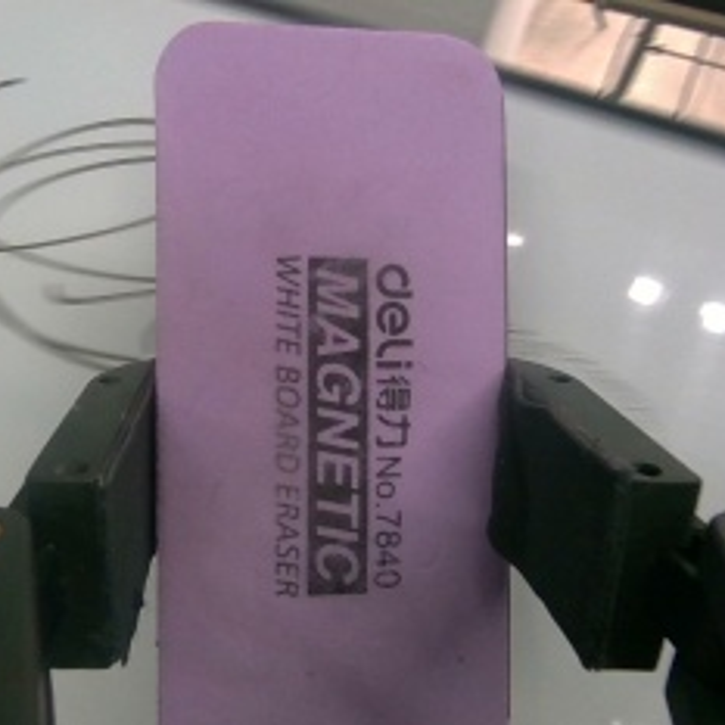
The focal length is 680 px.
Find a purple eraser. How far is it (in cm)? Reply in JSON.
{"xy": [334, 222], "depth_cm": 8.5}
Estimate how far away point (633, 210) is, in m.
0.143
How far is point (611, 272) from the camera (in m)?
0.143
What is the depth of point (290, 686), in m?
0.094
